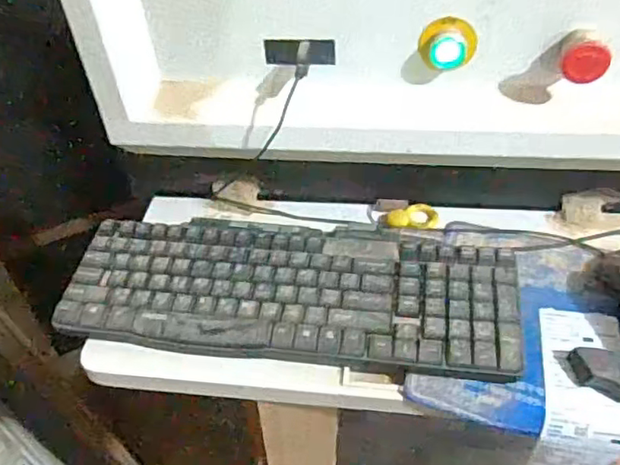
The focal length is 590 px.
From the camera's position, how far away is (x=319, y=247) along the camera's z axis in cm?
54.5

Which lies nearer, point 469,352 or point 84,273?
point 469,352

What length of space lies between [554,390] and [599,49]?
261mm

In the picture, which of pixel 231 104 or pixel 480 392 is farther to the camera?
pixel 231 104

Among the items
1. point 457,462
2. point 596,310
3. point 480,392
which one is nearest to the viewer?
point 480,392

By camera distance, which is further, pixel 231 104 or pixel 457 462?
pixel 457 462

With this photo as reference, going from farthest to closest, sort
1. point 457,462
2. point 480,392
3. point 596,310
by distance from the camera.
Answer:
point 457,462
point 596,310
point 480,392

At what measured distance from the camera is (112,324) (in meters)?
0.503

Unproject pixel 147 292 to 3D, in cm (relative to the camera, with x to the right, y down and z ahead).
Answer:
(-14.3, 5.3, 52.2)

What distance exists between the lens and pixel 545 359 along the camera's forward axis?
0.479 metres

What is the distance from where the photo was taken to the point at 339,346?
18.75 inches

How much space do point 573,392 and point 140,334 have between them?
350mm

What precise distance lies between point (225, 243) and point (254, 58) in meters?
0.170

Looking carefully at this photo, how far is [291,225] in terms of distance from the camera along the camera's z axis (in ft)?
1.917

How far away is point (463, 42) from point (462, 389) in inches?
10.72

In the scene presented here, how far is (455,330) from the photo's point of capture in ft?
1.554

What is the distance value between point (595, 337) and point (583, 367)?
0.042 m

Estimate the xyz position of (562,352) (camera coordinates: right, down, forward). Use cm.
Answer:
(20.4, 9.7, 47.8)

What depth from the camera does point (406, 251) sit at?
1.751 ft

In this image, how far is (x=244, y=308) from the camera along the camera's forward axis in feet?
1.651

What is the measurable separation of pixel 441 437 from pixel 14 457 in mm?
782

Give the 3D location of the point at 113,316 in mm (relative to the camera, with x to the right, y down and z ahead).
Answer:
(-168, 72, 507)

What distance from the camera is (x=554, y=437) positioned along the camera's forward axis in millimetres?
457
